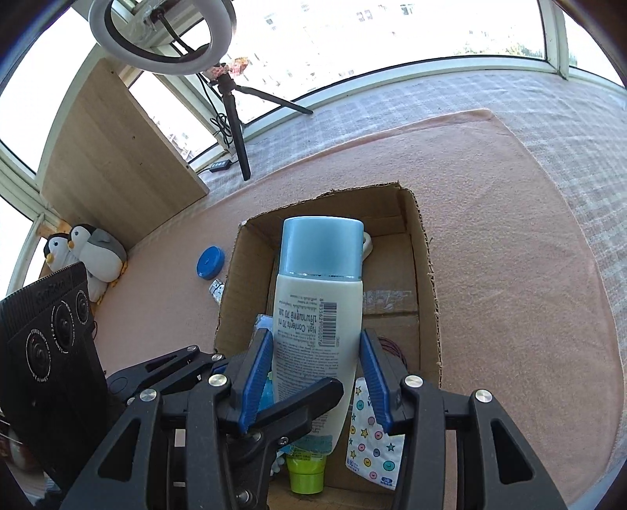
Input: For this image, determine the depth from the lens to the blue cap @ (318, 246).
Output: It's 11.3 centimetres away.
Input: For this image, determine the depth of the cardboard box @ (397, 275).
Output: It's 20.9 centimetres away.
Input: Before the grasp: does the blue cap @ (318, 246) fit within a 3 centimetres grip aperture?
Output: No.
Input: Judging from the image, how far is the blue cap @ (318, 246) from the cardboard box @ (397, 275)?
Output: approx 12.0 centimetres
